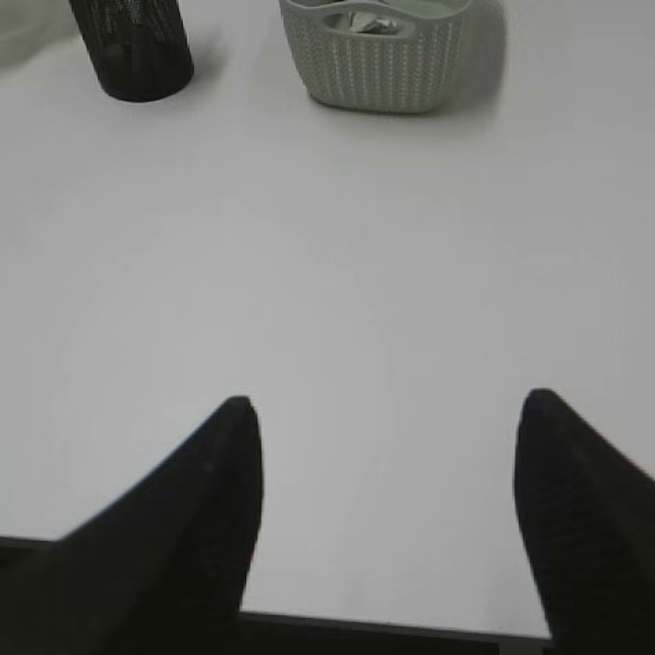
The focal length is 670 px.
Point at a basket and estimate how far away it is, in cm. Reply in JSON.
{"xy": [403, 72], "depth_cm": 49.5}
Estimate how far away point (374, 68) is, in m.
0.496
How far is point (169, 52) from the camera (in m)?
0.533
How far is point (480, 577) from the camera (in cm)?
31.3
